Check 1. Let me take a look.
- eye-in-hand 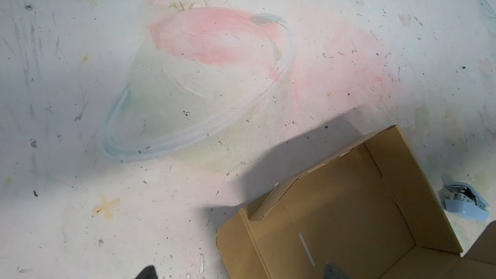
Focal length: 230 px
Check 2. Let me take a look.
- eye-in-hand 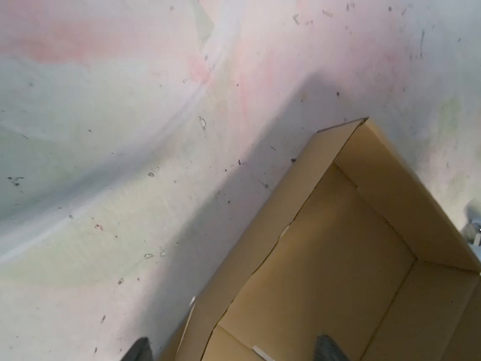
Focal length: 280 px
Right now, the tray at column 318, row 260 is 15 centimeters from the gripper tips.
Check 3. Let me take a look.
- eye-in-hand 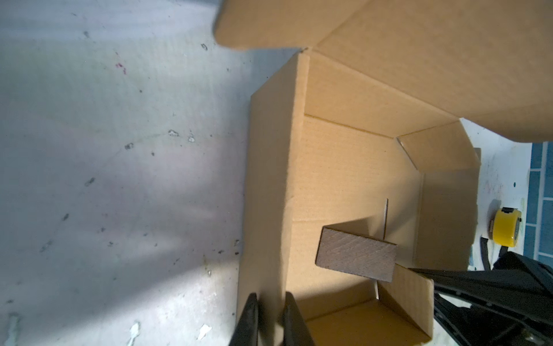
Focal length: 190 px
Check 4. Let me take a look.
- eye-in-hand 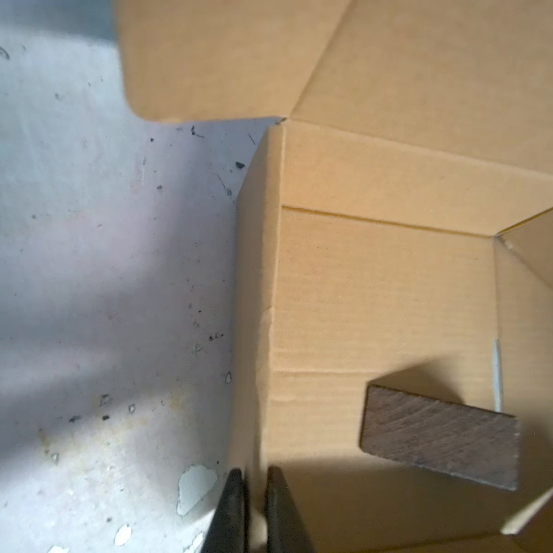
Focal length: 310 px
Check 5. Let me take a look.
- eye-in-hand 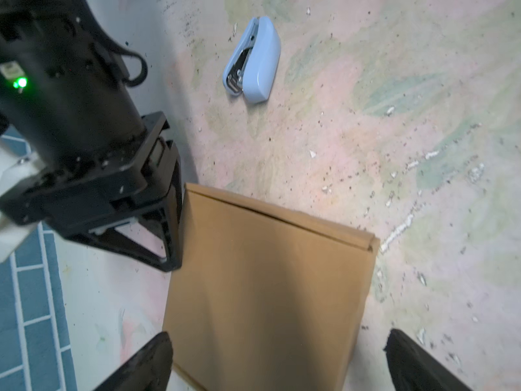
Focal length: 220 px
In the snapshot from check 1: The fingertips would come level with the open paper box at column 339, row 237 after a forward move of 14 centimeters.
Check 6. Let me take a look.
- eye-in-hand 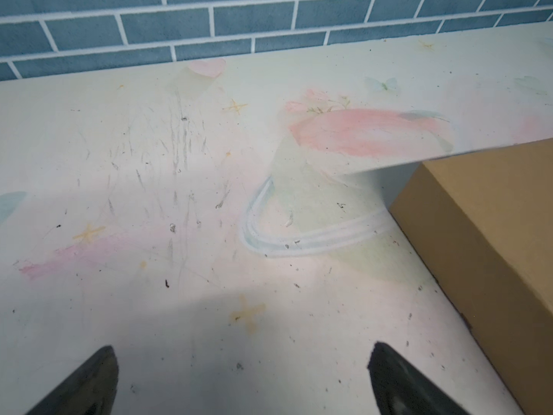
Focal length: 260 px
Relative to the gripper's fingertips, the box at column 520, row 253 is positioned 15 centimeters right, 0 centimeters up and 5 centimeters forward.
